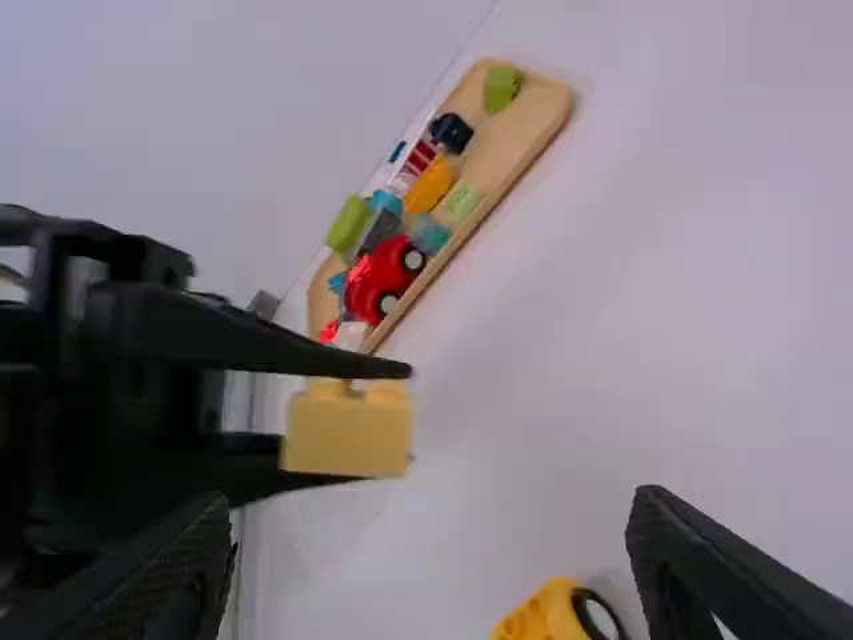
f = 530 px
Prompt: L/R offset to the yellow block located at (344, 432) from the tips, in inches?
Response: From here, 0.9 in to the left.

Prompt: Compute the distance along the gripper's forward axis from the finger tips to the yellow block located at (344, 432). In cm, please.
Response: Something like 4.0 cm.

